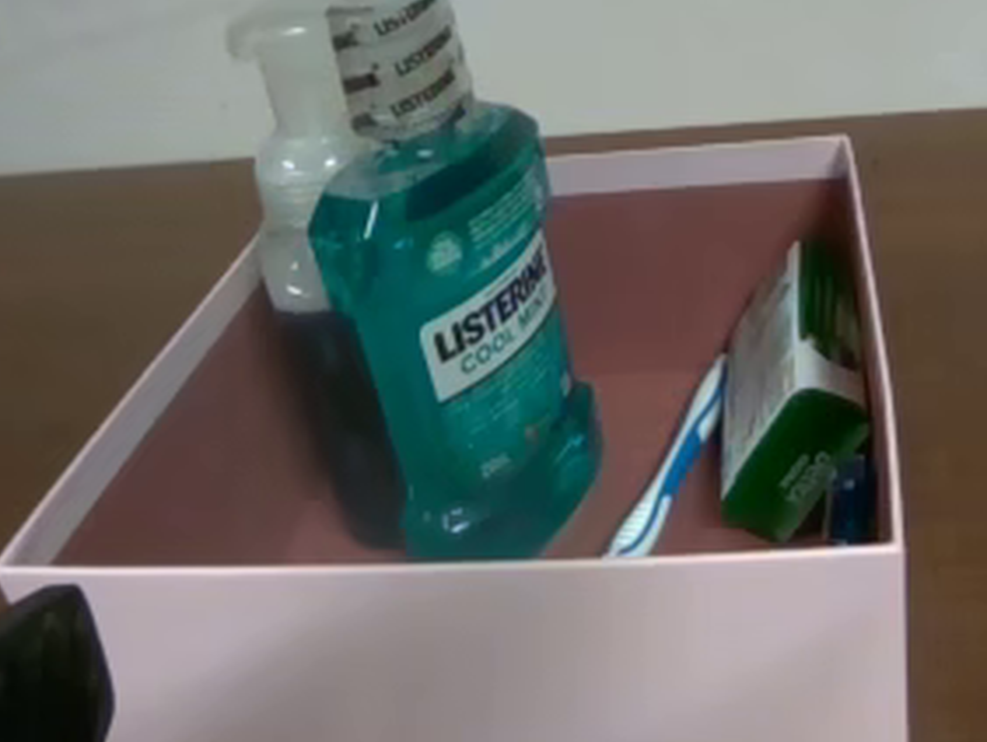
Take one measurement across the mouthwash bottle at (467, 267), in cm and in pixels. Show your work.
True size ≈ 6.1 cm
Edge pixels: (331, 295), (547, 251)
Size in pixels = √((547 − 331)² + (295 − 251)²) = 220 px
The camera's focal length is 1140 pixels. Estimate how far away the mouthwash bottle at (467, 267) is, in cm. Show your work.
Depth = focal length × true size / size in pixels = 1140 × 6.1 / 220 = 31.6 cm
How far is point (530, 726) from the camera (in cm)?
24.5
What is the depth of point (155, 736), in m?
0.259
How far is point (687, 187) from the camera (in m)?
0.390
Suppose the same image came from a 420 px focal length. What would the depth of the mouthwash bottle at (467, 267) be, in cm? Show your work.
Depth = focal length × true size / size in pixels = 420 × 6.1 / 220 = 11.6 cm
